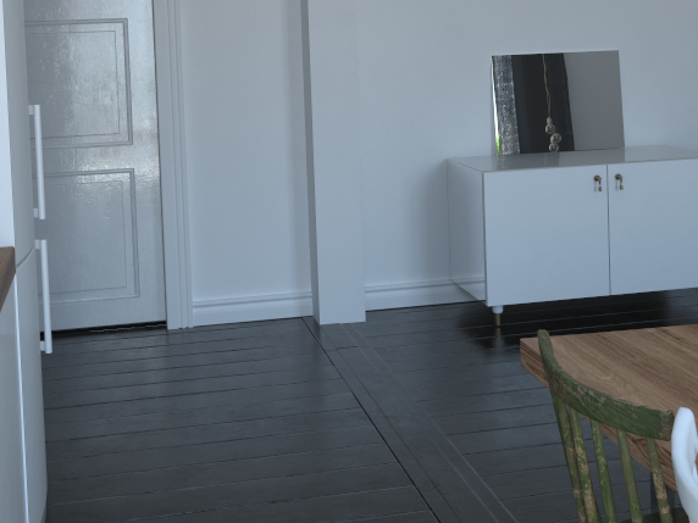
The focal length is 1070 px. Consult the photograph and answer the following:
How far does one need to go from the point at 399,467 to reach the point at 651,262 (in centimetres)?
208

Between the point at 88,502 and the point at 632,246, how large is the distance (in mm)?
2813

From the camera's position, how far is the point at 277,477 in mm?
3569

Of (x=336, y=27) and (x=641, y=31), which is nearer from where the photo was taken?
(x=336, y=27)

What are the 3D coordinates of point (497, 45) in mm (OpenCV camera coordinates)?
(751, -1081, 5340)

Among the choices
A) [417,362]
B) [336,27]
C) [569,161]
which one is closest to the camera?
[417,362]

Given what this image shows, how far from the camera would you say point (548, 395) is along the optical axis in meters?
4.21

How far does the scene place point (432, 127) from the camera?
5352mm

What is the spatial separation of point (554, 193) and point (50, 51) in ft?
7.98

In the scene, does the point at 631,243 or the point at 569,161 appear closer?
the point at 631,243

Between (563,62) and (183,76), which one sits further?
(563,62)

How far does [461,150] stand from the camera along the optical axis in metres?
5.41

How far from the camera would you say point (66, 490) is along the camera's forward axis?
3.52 metres

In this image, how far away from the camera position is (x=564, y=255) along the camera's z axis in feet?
16.5

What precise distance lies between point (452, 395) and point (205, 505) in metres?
1.21

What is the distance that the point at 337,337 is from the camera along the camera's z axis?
16.5ft

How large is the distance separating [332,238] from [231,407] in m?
1.22

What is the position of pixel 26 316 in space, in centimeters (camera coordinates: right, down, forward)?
(-88, 15, 297)

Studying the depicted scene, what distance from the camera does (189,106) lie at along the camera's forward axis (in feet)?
16.6

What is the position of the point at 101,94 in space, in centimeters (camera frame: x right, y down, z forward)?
(-117, -78, 502)

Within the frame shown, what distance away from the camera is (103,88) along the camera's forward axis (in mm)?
5014

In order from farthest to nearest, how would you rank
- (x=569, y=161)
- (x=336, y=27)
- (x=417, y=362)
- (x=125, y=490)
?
(x=569, y=161) → (x=336, y=27) → (x=417, y=362) → (x=125, y=490)

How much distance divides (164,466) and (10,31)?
1.57 m
